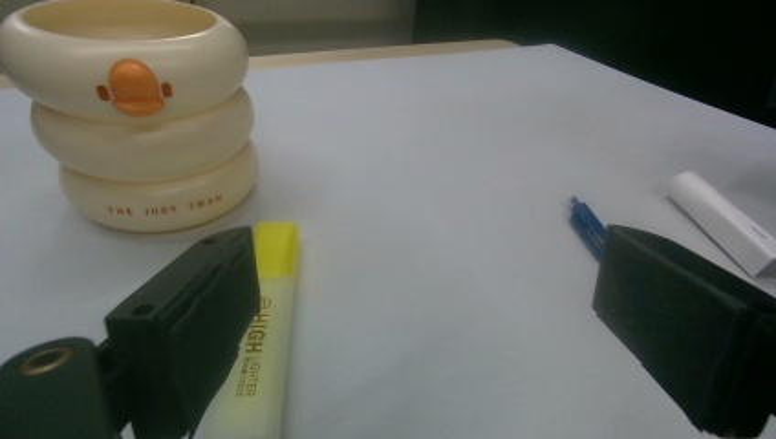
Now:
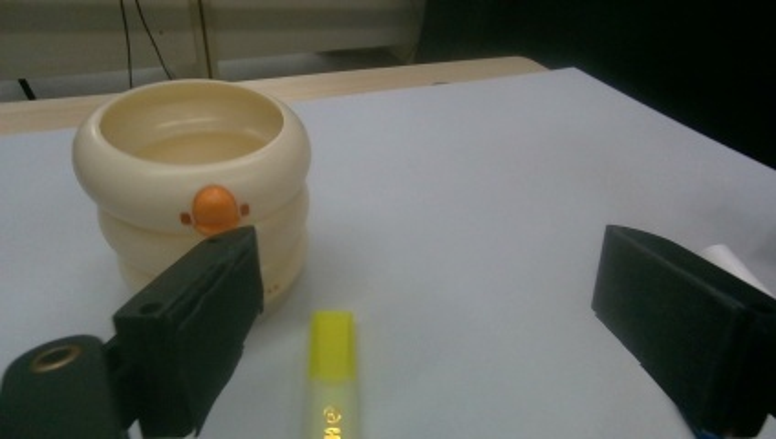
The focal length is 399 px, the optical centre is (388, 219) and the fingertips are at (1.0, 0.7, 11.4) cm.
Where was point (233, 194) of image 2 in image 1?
[153, 71]
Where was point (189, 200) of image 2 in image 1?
[105, 72]
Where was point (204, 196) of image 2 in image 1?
[120, 69]
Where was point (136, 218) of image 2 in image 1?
[55, 97]
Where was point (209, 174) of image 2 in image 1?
[127, 49]
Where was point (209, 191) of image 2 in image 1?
[126, 64]
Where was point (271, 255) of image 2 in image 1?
[211, 159]
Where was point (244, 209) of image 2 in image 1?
[166, 89]
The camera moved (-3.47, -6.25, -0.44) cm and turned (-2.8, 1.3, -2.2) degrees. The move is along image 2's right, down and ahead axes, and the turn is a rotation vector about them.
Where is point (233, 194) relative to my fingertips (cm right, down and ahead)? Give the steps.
Match in image 1: (153, 71)
Lens distortion: small
Corrected for the turn = (153, 71) rotated by (2.8, -1.3, 2.2) degrees = (142, 37)
Shift in y = 37 - 194 = -157 px
Pixels from centre = 37 - 219 = -182 px
Depth = (focal length * move down - pixels from centre * move ahead) / shift = (399 * (-6.25) - (-182) * (-0.44)) / (-157) = (-2493.75 - 80.08) / (-157) = -2573.83 / (-157) = 16.4 cm
Right of the camera = (x - centre x) * depth / focal length = (233 - 388) * 16.4 / 399 = -6.4 cm
Down from the camera = (y - centre y) * depth / focal length = (194 - 219) * 16.4 / 399 = -1.0 cm
From the fingertips = (right, down, depth) - fingertips = (-6.4, -1.0, 16.4) - (1.0, 0.7, 11.4) = (-7.4, -1.7, 5.0) cm
Would the fingertips close on that exact spot? no
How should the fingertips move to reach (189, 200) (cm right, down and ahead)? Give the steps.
Match in image 1: (105, 72)
Lens distortion: small
Corrected for the turn = (105, 72) rotated by (2.8, -1.3, 2.2) degrees = (92, 35)
Shift in y = 35 - 200 = -165 px
Pixels from centre = 35 - 219 = -184 px
Depth = (focal length * move down - pixels from centre * move ahead) / shift = (399 * (-6.25) - (-184) * (-0.44)) / (-165) = (-2493.75 - 80.96) / (-165) = -2574.71 / (-165) = 15.6 cm
Right of the camera = (x - centre x) * depth / focal length = (189 - 388) * 15.6 / 399 = -7.8 cm
Down from the camera = (y - centre y) * depth / focal length = (200 - 219) * 15.6 / 399 = -0.7 cm
From the fingertips = (right, down, depth) - fingertips = (-7.8, -0.7, 15.6) - (1.0, 0.7, 11.4) = (-8.8, -1.4, 4.2) cm
Would the fingertips close on that exact spot? no
